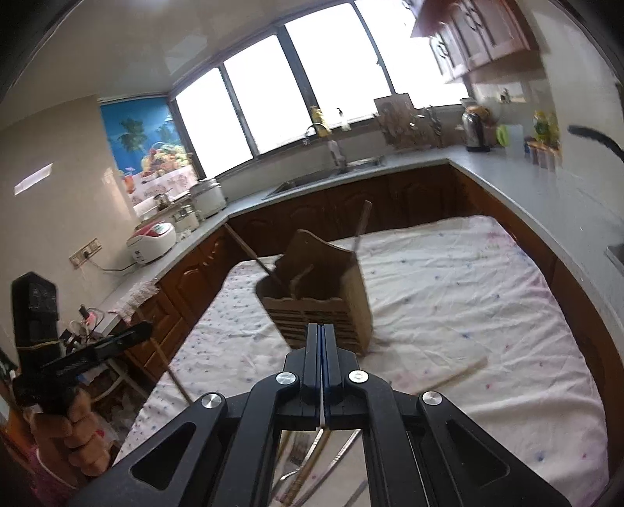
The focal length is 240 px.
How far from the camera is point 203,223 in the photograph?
1661mm

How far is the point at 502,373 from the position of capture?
0.218 metres

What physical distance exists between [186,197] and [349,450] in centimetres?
207.4

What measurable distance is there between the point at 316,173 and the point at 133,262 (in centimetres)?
150.5

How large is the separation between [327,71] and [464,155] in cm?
129.8

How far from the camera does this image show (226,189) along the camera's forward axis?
7.030 feet

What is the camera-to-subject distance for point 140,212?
142.0 cm

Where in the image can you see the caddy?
[320, 296]

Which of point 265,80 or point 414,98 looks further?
point 265,80

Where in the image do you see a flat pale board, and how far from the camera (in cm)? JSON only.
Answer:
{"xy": [449, 367], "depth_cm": 26.9}

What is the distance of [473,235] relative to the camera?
1.566ft

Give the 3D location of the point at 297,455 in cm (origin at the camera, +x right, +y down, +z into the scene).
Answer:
(-2.4, 23.6, 23.3)

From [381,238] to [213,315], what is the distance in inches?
19.11

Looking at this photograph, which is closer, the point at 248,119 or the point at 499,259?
the point at 499,259

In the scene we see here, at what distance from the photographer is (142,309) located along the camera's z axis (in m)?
0.896

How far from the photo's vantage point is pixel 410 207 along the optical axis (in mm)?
1241

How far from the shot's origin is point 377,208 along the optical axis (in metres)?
1.296

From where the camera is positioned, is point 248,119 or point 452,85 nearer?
point 452,85

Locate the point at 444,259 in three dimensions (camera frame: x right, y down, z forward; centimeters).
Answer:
(27.2, -1.8, 46.0)
